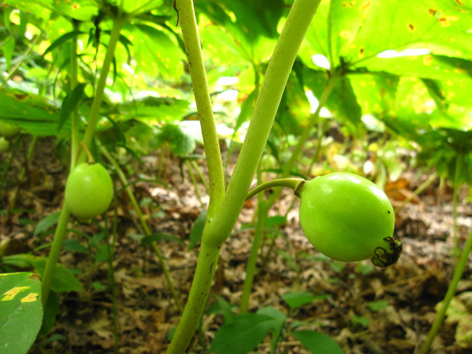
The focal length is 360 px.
1. Where along the depth axis is the green stem with ridges @ [81, 157], counting from the camera? Round it.
0.26 m
2. Give me the direct distance from the spot at [74, 190] to the green stem with ridges @ [81, 157]. Round it.
0.03 m
3. Find the depth of the dried flower remnant on fruit @ [387, 254]. Round it.
0.15 m
4. What's the extra depth of the thick green stem @ [290, 165] beyond the small green fruit @ [349, 219]? Round it.
0.14 m
5. Does the spot at [365, 43] or the spot at [74, 190] sit farther from the camera?
the spot at [365, 43]
